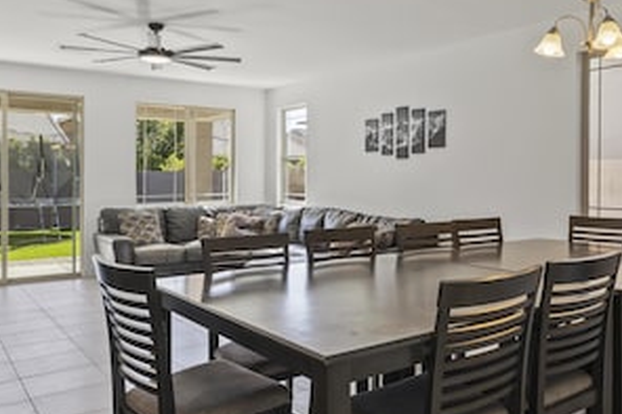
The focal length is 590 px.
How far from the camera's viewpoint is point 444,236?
11.9ft

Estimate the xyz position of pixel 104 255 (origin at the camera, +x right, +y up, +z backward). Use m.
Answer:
(-2.25, -0.52, -7.00)

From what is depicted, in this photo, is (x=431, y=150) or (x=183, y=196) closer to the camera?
(x=431, y=150)

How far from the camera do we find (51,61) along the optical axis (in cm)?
700

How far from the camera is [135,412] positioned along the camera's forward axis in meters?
1.91

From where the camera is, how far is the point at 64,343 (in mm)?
4792

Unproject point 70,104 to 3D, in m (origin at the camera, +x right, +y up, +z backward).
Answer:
(-2.84, 1.26, -7.53)

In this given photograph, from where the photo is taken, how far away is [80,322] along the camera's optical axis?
5403 mm

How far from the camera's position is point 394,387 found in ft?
6.44

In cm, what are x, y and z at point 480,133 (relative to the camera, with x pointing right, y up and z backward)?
(159, 69, -528)

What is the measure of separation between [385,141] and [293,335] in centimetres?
513

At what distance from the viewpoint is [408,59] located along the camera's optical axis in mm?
6188

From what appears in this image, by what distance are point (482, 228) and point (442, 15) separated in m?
1.97

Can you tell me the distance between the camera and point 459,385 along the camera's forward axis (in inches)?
63.6

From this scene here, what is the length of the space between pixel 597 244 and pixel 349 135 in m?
4.05

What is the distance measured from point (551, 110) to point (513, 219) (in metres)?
0.99

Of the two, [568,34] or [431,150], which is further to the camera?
[431,150]

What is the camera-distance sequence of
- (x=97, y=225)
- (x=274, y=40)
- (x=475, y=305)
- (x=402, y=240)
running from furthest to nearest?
1. (x=97, y=225)
2. (x=274, y=40)
3. (x=402, y=240)
4. (x=475, y=305)

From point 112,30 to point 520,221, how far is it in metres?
3.95

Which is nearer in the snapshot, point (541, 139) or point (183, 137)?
point (541, 139)

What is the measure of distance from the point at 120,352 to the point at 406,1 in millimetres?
3369

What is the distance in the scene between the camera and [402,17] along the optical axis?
4781 mm

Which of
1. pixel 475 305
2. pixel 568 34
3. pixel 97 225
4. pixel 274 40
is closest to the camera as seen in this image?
pixel 475 305
